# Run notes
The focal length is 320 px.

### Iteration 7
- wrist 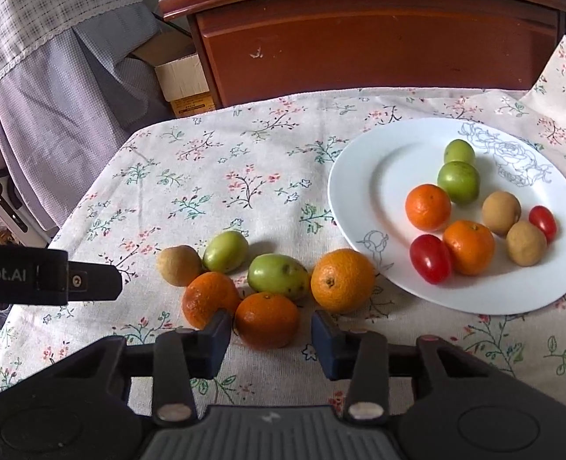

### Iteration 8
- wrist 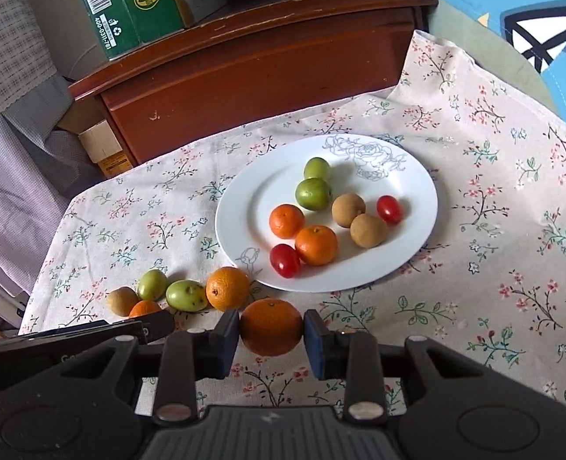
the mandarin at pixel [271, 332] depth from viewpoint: 13.1 cm
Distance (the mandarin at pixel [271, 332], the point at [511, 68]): 30.7 cm
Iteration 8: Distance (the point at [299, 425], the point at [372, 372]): 2.8 cm
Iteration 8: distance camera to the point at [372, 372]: 7.3 cm

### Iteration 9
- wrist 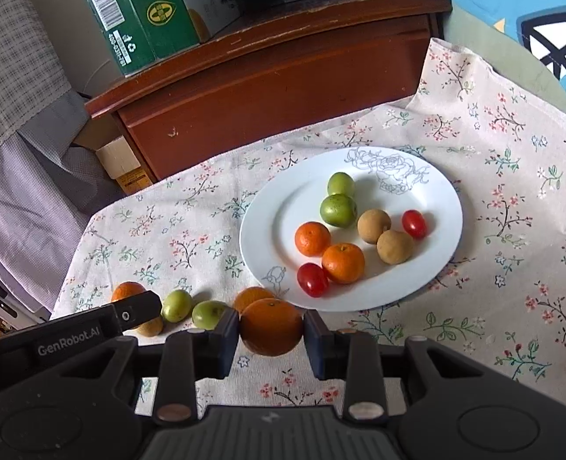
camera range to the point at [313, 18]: 31.1 cm
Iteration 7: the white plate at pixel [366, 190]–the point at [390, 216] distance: 2.7 cm
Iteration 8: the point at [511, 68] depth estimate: 22.2 cm
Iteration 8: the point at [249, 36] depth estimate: 34.0 cm
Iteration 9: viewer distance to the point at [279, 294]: 24.6 cm
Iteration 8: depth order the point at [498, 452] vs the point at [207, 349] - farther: the point at [207, 349]
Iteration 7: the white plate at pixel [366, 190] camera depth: 22.6 cm
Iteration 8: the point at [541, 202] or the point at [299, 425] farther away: the point at [541, 202]
